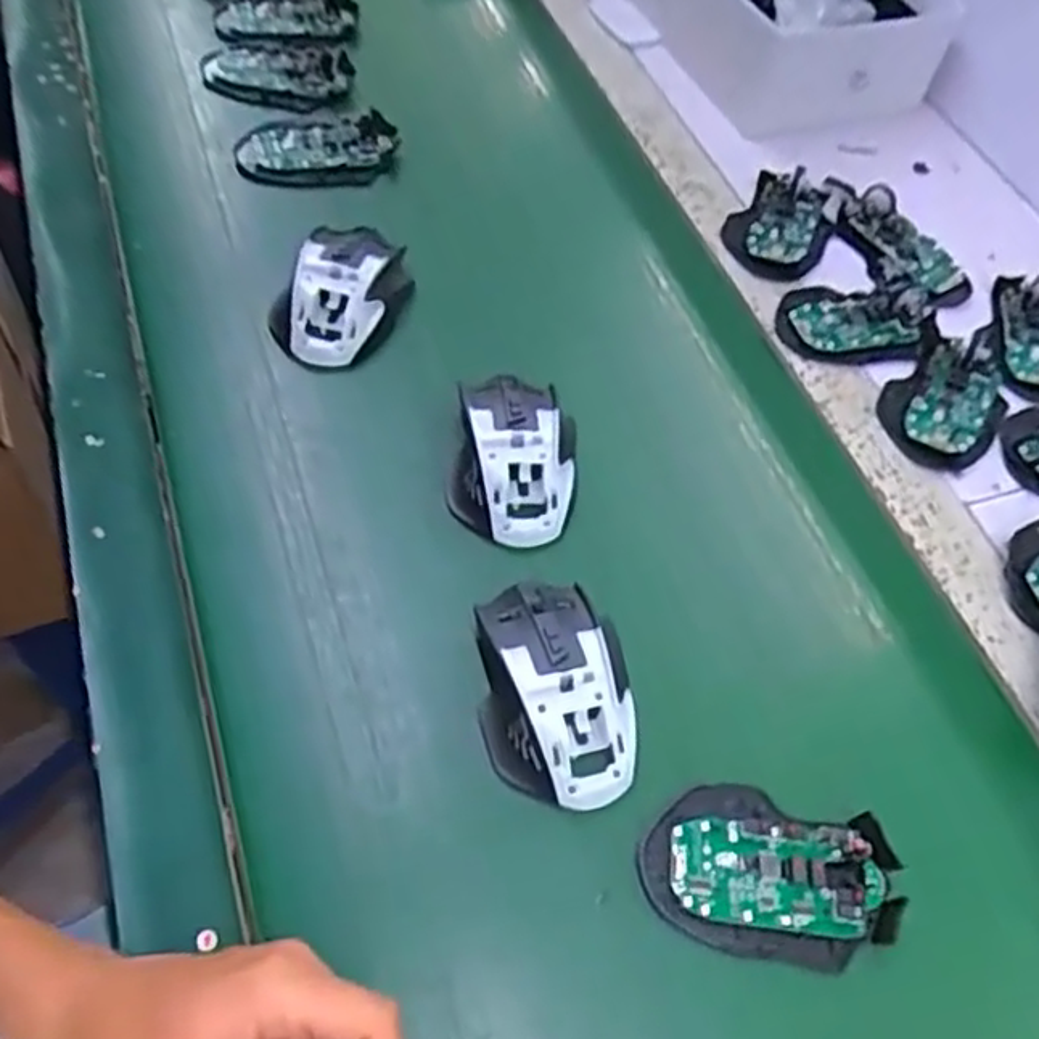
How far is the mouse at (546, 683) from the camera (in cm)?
46.5
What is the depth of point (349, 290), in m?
0.580
